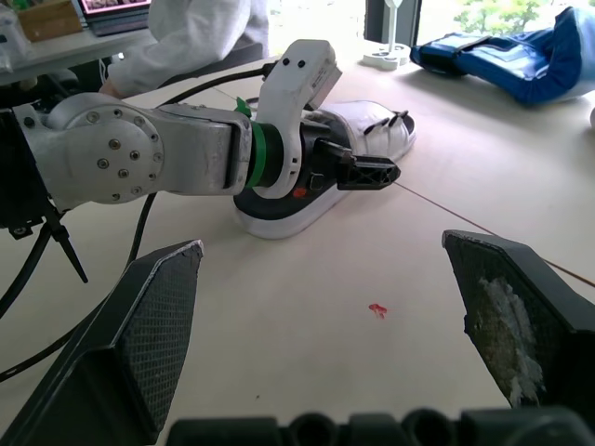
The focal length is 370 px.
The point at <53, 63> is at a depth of ninety-one centimetres.
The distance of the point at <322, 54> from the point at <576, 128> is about forty centimetres.
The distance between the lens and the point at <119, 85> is eighty-one centimetres.
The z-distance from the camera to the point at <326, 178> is twenty-nine centimetres.
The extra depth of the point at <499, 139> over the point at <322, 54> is nineteen centimetres.
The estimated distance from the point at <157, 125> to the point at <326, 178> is fourteen centimetres.
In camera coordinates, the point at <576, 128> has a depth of forty-five centimetres.
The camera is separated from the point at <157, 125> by twenty centimetres.
